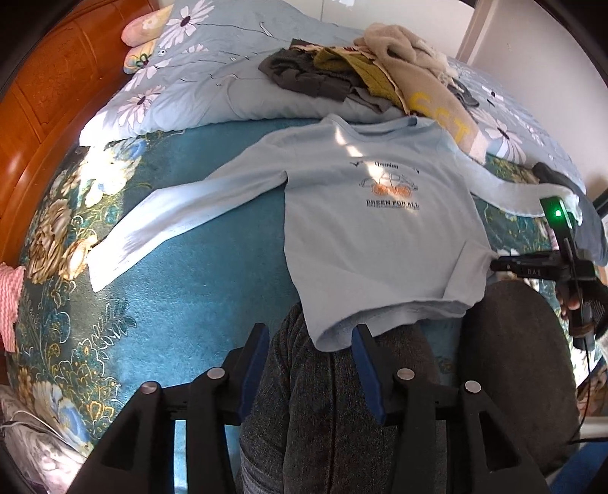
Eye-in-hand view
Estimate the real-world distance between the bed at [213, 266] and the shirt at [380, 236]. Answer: 22.9 centimeters
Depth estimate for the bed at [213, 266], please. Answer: 29.4 centimeters
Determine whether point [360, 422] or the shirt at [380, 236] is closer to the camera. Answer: point [360, 422]
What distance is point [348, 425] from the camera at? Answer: 12.3 centimeters
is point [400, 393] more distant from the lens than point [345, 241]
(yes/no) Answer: no
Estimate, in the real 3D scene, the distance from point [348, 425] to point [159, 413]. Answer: 11.5 centimeters
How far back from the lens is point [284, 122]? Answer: 41.3 centimeters
